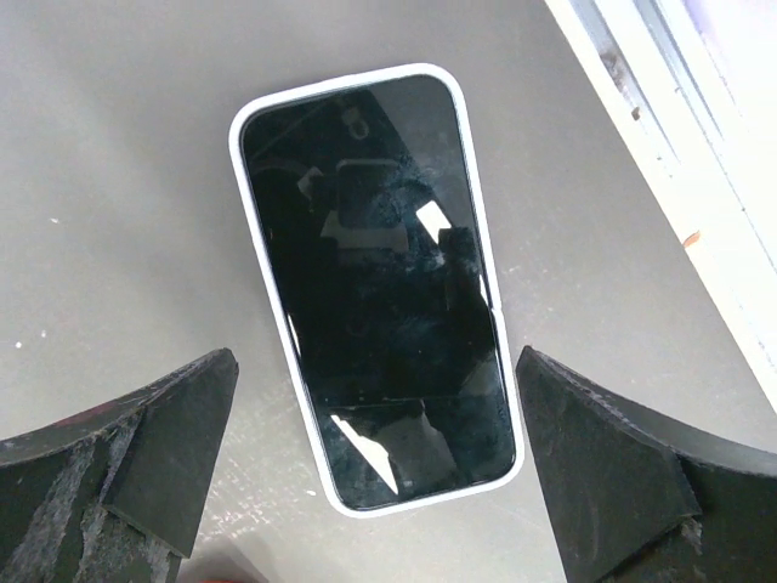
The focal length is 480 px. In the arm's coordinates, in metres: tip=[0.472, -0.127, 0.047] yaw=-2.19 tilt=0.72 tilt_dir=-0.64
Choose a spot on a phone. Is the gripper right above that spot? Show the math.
Phone: pixel (370, 286)
Going straight down, the gripper lands at: (376, 344)
Gap right in the picture ≈ -0.001 m
Gap up in the picture ≈ 0.021 m
Picture right, in the arm's axes = (cos(yaw), sin(yaw)) = (cos(-2.19), sin(-2.19)) = (-0.580, -0.814)
Picture up, in the arm's axes = (-sin(yaw), cos(yaw)) = (0.814, -0.580)
Move = gap right × picture right + gap up × picture up = -0.001 × (-0.580, -0.814) + 0.021 × (0.814, -0.580) = (0.018, -0.011) m
Target = tip + move = (0.472, -0.127) + (0.018, -0.011) = (0.490, -0.138) m
Distance to move = √(0.018² + (-0.011)²) = 0.021 m
Lined up (within 0.02 m)? 0.021 ≥ 0.02, so no
